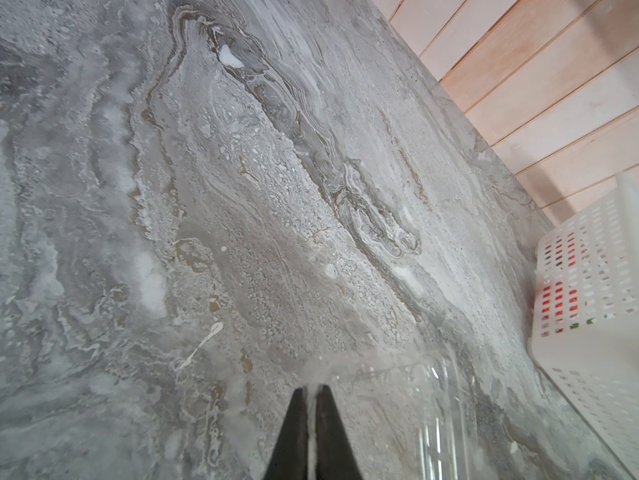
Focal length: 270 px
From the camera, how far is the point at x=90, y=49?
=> It's about 163 mm away.
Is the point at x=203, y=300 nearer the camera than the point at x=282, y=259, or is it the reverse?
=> The point at x=203, y=300 is closer.
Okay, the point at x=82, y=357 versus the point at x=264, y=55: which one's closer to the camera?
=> The point at x=82, y=357 sits closer.
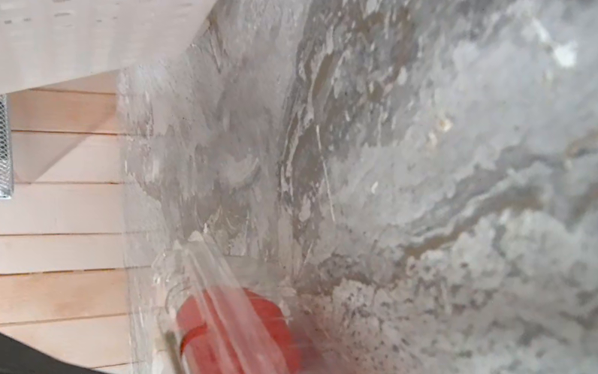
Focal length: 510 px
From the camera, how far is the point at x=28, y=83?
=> It's about 226 mm away.
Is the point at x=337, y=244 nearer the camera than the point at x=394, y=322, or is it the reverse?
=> The point at x=394, y=322 is closer.
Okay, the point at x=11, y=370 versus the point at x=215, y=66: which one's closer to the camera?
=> The point at x=11, y=370 sits closer.
